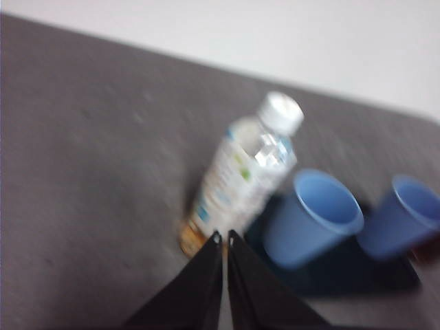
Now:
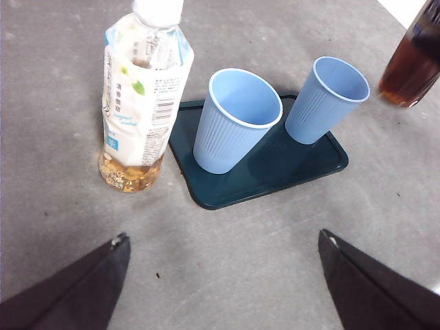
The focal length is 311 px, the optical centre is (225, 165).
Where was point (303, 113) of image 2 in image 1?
[378, 228]
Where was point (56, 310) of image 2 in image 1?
on the gripper
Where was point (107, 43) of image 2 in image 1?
[227, 135]
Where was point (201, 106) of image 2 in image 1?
[276, 201]
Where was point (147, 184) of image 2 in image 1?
hidden
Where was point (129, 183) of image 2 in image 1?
hidden
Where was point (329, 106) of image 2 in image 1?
[408, 228]
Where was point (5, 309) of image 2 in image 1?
on the gripper
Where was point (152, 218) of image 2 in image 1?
hidden
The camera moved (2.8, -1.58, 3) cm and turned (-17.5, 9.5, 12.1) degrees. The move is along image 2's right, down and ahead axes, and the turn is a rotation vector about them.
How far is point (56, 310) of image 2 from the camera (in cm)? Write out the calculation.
Same point in image 1: it moves with the camera, so can't triangulate
Depth by eye: about 7.8 cm
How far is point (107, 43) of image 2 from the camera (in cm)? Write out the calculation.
Same point in image 1: (227, 135)
Lens distortion: small
With the camera's turn undone = (227, 135) rotated by (17.5, -9.5, -12.1) degrees = (155, 38)
Shift in x = 155 - 107 = 48 px
Pixels from centre = 155 - 225 = -70 px
Depth = (focal length * move right - pixels from centre * move ahead) / shift = (311 * 2.8 - (-70) * 3) / 48 = (870.8 - (-210)) / 48 = 1080.8 / 48 = 22.5 cm
